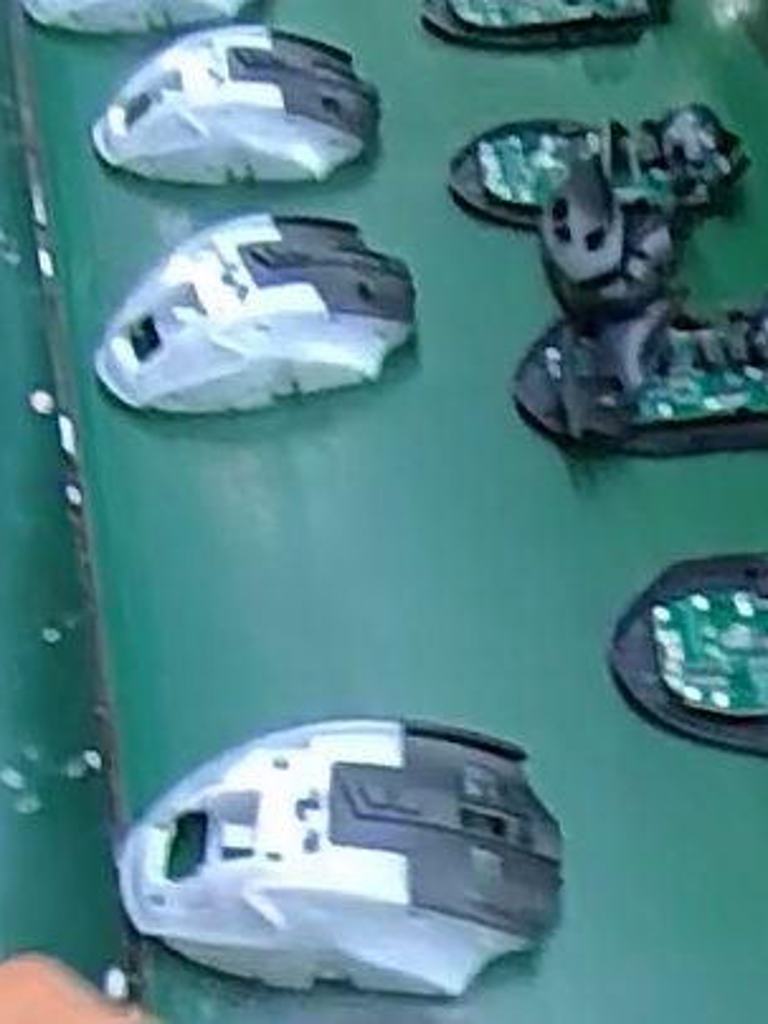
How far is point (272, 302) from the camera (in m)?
0.557
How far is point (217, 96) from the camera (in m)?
0.645
